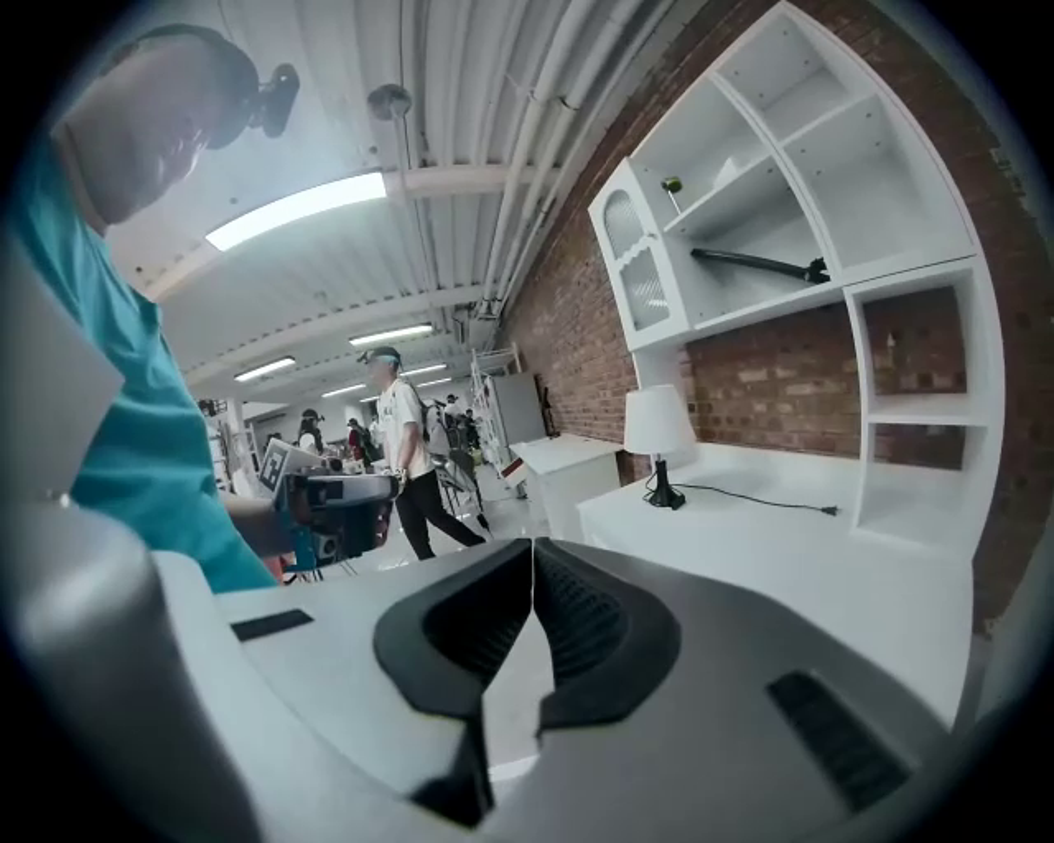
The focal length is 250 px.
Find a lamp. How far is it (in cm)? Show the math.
Location: (656, 414)
Edge pixels: (624, 446), (692, 446)
Size in pixels = 692 - 624 = 68 px
Physical size ≈ 18.6 cm
Distance from the camera = focal length · physical size / size in pixels = 250 · 18.6 / 68 = 68.4 cm
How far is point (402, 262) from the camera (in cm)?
222.5
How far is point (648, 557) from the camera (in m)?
0.50
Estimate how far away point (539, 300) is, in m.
2.40
